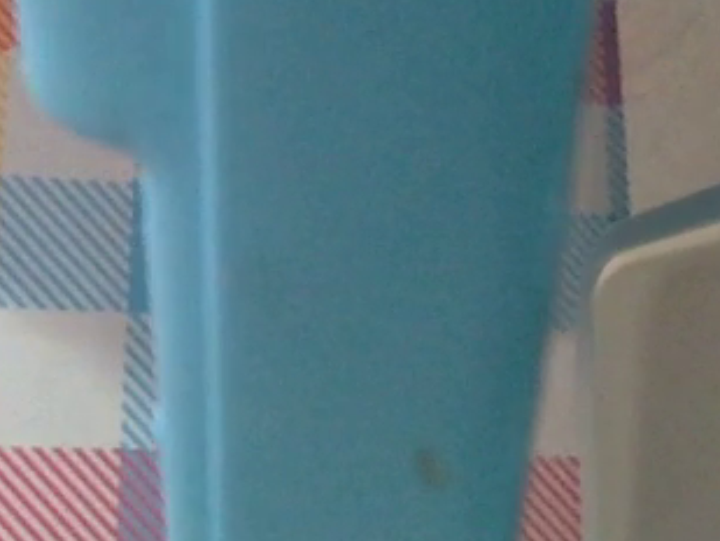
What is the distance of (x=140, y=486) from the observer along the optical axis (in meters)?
0.568

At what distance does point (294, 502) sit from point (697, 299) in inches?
12.50

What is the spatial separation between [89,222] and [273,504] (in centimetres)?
56.9

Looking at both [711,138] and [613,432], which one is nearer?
[613,432]

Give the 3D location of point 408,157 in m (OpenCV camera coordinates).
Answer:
(0.002, -0.005, 0.041)

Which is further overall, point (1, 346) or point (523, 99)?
point (1, 346)

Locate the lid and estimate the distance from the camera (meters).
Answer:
(353, 155), 0.041 meters

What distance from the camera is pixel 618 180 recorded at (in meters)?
0.698

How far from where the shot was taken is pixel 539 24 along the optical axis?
0.130 ft

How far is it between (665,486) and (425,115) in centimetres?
32.7

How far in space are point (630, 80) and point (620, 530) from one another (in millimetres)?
400

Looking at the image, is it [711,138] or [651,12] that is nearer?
[711,138]

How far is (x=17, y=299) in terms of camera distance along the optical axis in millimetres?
567

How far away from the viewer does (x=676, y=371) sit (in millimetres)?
340

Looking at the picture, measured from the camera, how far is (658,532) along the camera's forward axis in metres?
0.337

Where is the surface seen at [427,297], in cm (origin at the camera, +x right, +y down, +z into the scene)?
(0.3, 0.1, 4.3)

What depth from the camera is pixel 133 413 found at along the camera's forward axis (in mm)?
574

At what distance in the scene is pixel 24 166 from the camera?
58.2 cm
